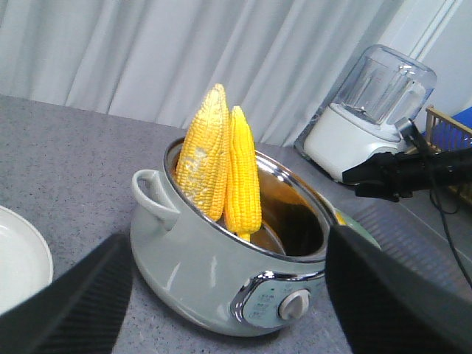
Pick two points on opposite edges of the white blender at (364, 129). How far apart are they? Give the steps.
Real size ≈ 35.8 cm
Edges: (332, 177), (413, 59)
Size in pixels = √((413 - 332)² + (177 - 59)²) = 143 px
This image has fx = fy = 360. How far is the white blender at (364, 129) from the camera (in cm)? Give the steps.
Depth = focal length × real size / size in pixels = 360 × 35.8 / 143 = 90.1 cm
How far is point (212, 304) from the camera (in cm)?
36.8
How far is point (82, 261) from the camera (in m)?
0.094
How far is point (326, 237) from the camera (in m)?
0.445
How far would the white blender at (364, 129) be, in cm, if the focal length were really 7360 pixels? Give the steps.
Depth = focal length × real size / size in pixels = 7360 × 35.8 / 143 = 1842.6 cm
